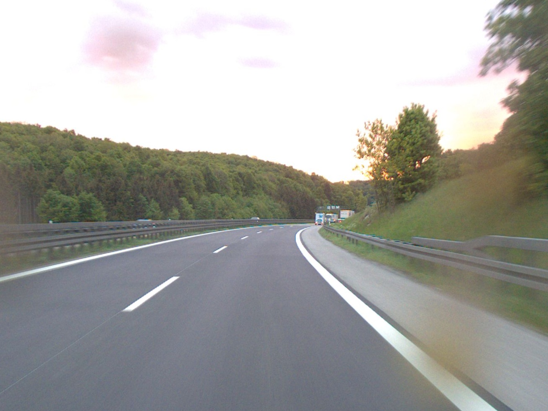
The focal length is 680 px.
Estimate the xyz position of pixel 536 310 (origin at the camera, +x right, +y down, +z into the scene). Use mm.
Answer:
(4019, 1540, 10387)

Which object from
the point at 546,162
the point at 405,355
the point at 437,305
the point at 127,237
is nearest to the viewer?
the point at 405,355

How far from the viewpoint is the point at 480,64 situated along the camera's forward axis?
2780 cm

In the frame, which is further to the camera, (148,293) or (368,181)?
(368,181)

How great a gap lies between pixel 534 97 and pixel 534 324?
16178 mm

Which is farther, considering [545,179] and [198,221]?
[198,221]

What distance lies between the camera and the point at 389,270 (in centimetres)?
2017

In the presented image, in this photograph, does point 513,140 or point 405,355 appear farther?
point 513,140

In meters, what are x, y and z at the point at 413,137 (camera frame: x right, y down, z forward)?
(11.90, -5.54, 57.98)

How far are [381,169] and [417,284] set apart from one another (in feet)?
151

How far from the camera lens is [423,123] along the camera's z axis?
58.9 metres

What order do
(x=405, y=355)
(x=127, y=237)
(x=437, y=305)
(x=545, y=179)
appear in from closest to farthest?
(x=405, y=355) → (x=437, y=305) → (x=545, y=179) → (x=127, y=237)

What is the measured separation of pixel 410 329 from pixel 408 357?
6.31 feet

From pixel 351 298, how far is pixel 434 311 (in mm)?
2188

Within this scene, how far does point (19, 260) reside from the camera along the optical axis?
70.8 ft

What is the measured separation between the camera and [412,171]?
60039 mm

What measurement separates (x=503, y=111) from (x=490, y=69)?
335cm

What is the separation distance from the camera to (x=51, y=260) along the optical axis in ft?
75.9

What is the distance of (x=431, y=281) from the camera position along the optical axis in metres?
16.3

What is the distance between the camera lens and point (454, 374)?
6.84m

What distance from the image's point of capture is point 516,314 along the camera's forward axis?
35.7 ft

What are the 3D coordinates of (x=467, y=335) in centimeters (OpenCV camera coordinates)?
(261, 168, 918)

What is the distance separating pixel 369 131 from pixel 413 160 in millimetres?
4671
